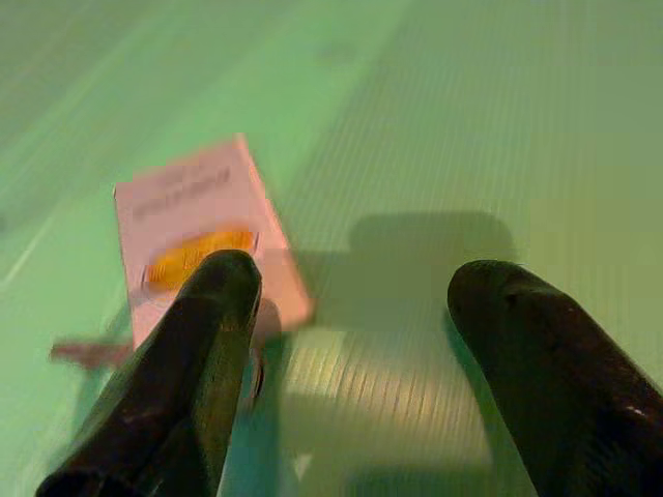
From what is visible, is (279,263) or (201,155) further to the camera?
(201,155)

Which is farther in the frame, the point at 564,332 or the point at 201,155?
the point at 201,155

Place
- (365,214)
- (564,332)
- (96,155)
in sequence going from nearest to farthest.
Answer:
(564,332)
(365,214)
(96,155)

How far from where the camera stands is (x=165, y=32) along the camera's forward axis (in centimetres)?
19.5

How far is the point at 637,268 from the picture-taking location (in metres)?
0.10

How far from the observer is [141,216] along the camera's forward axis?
13.5cm

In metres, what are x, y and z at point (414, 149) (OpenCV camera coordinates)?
(0.027, -0.030, 0.135)

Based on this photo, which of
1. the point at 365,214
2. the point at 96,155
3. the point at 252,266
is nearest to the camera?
the point at 252,266

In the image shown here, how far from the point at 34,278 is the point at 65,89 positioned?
0.10m

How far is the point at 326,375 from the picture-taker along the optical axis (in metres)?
0.10

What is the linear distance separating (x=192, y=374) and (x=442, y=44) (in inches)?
5.87

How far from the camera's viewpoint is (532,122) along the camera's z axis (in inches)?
5.23

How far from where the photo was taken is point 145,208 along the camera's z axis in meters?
0.14

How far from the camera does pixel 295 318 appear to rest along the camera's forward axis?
0.11m

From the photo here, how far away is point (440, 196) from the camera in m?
0.12

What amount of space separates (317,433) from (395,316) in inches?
1.33

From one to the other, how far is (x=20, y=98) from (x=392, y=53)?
0.547 feet

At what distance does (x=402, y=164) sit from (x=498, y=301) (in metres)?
0.06

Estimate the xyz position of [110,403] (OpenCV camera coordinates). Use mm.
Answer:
(-31, 22, 58)

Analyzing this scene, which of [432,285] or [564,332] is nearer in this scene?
[564,332]

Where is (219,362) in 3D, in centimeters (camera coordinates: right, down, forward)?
(-1.9, 2.0, 7.0)

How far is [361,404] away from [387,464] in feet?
0.05

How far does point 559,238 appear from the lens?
0.364 ft
